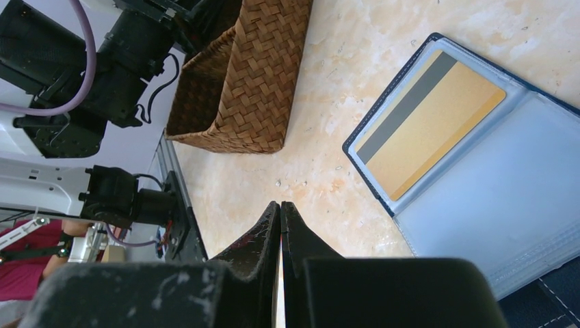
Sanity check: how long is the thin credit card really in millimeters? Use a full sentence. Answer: End to end, the thin credit card spans about 85 mm.
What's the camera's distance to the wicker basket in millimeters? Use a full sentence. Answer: Measured from the camera, the wicker basket is 281 mm away.
